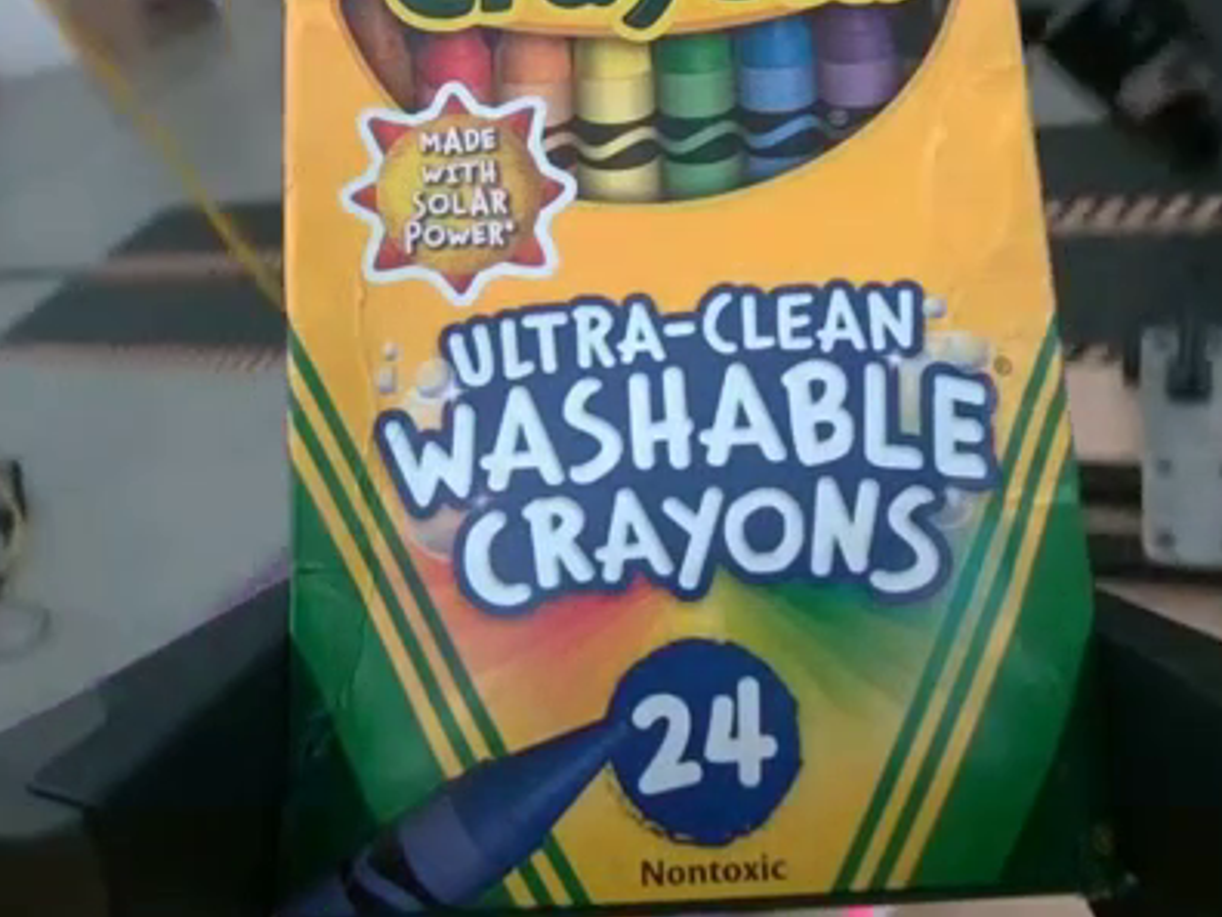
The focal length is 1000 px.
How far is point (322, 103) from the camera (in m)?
0.10
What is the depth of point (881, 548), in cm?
8.5
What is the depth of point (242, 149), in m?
4.13
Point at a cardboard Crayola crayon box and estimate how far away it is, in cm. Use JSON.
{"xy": [689, 625], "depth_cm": 8.4}
